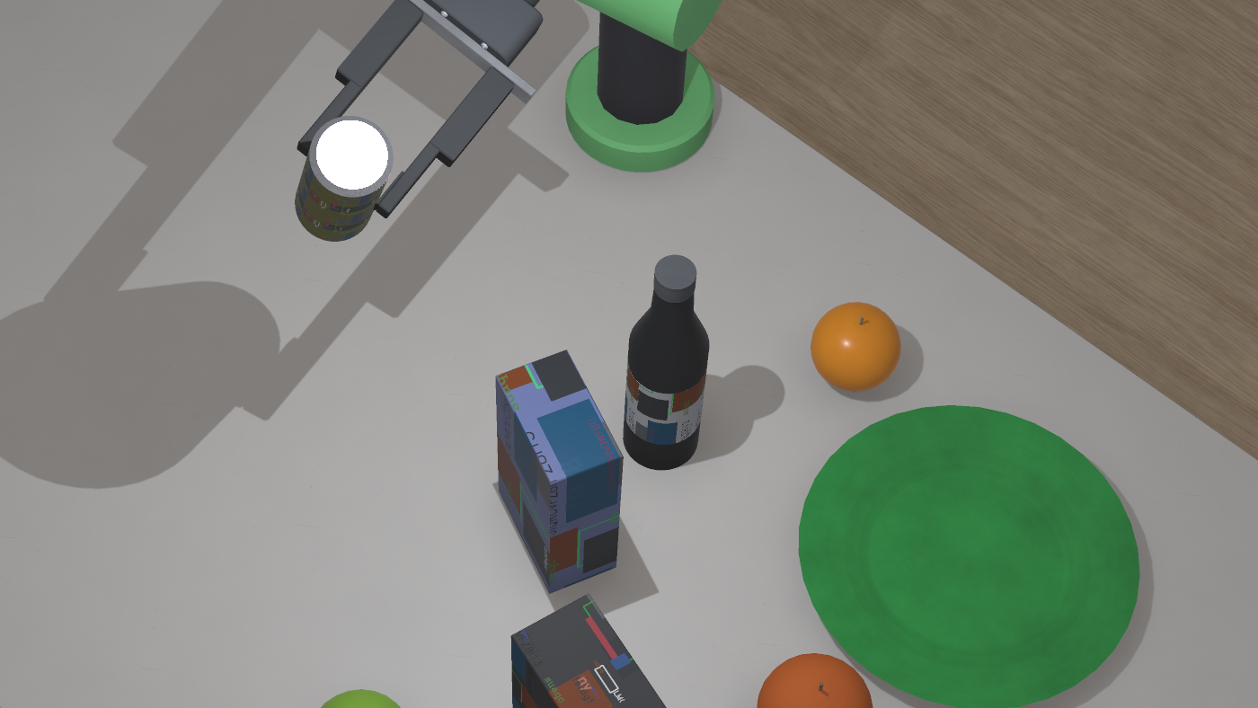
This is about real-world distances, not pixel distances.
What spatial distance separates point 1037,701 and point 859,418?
0.277 m

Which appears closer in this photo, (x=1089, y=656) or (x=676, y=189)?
(x=1089, y=656)

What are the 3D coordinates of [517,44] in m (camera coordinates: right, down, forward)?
(-0.075, -0.207, 1.521)

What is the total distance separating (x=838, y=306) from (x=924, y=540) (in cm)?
19.9

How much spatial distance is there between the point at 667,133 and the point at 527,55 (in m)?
0.169

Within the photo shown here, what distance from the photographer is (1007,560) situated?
1.757 metres

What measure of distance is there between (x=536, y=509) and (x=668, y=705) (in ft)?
0.579

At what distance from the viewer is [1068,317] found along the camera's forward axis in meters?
2.771

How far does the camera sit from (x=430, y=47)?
6.621ft

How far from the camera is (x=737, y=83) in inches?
116.17

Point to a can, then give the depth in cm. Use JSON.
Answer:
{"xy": [343, 178], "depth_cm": 143.1}

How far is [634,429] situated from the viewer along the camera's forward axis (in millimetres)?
1759

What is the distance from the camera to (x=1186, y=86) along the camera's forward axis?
2974 millimetres

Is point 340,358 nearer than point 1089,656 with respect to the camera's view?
No

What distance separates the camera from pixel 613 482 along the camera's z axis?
1629 millimetres

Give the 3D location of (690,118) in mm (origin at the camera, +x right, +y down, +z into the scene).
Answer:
(52, -201, 1940)

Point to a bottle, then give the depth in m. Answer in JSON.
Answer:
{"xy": [666, 371], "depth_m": 1.674}

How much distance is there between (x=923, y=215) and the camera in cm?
284.7

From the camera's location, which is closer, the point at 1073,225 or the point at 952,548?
the point at 952,548
